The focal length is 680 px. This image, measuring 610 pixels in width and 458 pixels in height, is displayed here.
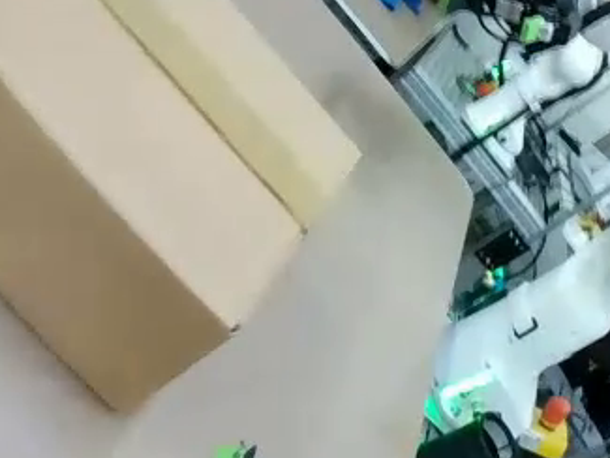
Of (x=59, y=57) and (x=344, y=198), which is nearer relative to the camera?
(x=59, y=57)

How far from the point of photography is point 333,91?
83.1cm

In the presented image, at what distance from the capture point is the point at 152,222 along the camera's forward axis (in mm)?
308

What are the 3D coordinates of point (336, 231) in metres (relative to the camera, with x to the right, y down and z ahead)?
(0.030, 0.002, 0.647)

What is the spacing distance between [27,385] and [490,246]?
1704 mm

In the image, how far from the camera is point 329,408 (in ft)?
1.62

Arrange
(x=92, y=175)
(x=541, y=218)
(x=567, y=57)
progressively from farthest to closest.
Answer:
(x=541, y=218)
(x=567, y=57)
(x=92, y=175)

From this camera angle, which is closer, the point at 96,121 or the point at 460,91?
the point at 96,121

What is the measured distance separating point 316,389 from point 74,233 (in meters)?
0.25

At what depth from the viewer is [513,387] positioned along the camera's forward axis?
0.85 m

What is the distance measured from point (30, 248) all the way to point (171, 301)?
0.08m

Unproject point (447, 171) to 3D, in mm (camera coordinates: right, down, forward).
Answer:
(209, -87, 992)

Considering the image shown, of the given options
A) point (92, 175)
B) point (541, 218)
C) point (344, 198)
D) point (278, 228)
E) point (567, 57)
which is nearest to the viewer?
point (92, 175)

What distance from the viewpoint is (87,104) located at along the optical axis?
317 mm

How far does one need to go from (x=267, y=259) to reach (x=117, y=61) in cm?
13.5

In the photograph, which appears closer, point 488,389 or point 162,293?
point 162,293

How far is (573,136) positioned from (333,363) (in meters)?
2.74

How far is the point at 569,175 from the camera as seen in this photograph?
2315 mm

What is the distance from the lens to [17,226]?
320mm

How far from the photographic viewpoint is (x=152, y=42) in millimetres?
388

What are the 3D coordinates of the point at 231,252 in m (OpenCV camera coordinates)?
(-0.037, 0.011, 0.338)

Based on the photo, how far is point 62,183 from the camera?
0.30m

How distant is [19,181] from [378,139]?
604 mm
